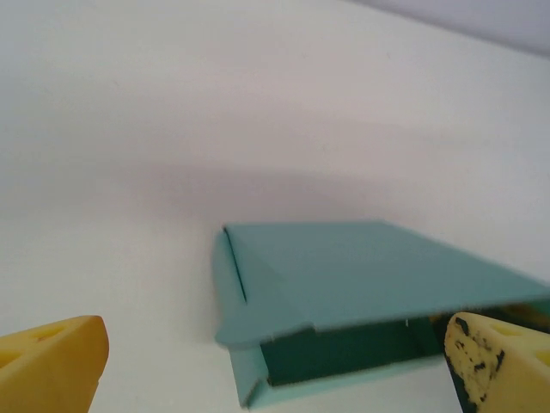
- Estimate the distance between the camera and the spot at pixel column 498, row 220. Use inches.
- 15.4 inches
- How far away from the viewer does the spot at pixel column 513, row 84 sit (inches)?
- 20.0 inches
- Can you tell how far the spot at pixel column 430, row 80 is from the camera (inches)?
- 17.1 inches
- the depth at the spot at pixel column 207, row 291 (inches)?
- 9.8 inches
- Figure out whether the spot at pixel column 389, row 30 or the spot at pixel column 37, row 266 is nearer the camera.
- The spot at pixel column 37, row 266
